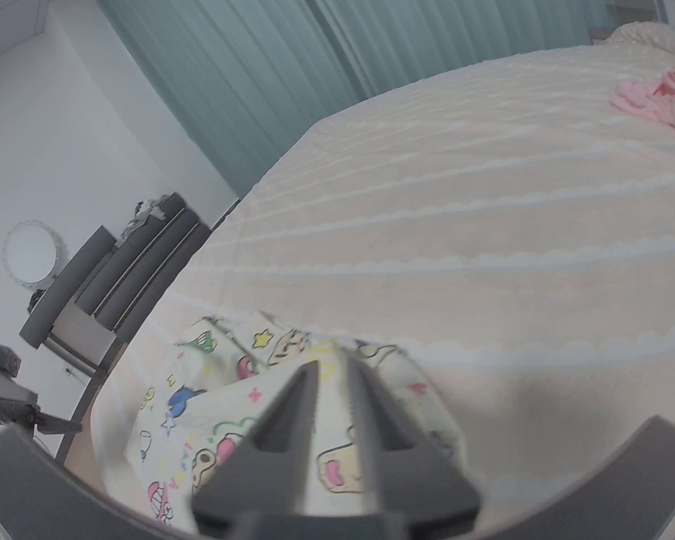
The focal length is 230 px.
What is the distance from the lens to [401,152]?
1.210 ft

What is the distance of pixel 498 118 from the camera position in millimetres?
296

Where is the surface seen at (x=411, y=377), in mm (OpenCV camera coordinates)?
(46, 67, 136)

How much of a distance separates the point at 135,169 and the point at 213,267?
6.559 ft

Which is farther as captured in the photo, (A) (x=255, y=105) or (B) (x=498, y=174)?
(A) (x=255, y=105)

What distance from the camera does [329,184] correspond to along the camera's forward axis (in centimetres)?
42.1

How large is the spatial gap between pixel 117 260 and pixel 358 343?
1.931m

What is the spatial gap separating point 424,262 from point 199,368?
230 millimetres

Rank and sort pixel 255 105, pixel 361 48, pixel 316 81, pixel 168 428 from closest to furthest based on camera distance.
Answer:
1. pixel 168 428
2. pixel 361 48
3. pixel 316 81
4. pixel 255 105

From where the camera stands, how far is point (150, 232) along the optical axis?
146.1 centimetres

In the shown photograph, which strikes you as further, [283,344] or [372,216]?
[372,216]

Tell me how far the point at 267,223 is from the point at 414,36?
1.287 metres

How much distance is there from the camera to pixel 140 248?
140.1 centimetres

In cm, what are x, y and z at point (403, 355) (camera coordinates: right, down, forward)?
(4.5, 5.8, 15.3)

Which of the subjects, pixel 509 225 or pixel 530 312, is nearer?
pixel 530 312

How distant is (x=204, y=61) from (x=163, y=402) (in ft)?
6.701

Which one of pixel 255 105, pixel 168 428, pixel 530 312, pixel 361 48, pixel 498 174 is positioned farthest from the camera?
pixel 255 105

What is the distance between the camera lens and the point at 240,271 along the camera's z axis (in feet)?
1.186

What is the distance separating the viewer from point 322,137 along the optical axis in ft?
2.475

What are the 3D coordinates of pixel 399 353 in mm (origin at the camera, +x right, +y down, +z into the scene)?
(42, 57, 152)

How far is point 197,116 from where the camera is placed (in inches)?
59.79

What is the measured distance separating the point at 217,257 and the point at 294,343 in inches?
13.66

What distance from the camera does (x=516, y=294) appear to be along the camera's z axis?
14.5cm
